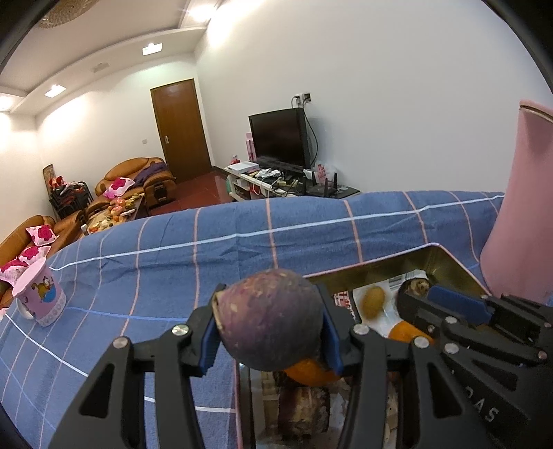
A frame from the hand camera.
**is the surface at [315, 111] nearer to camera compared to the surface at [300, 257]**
No.

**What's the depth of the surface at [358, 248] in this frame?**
20.9 cm.

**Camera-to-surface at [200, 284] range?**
22.0 cm.

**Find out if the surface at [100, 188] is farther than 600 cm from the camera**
No.

